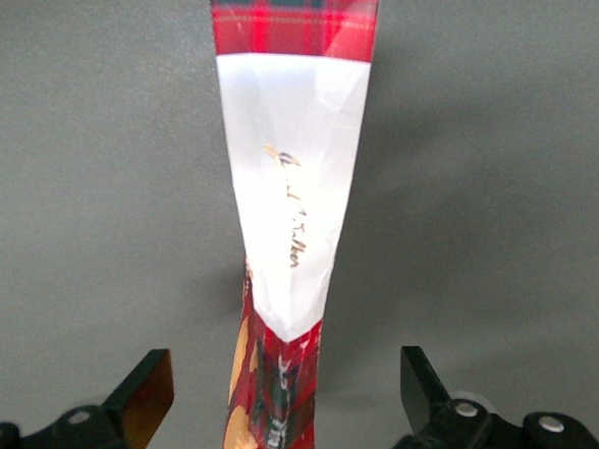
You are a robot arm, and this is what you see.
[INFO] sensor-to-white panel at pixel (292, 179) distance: 10.5 cm.
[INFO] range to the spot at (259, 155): 10.4 cm.
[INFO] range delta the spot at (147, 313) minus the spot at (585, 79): 4.5 cm.
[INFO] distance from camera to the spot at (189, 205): 21.4 cm.
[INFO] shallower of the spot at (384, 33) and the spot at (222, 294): The spot at (384, 33).
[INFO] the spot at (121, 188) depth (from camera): 21.2 cm.
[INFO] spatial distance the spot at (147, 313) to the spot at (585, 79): 26.6 cm.
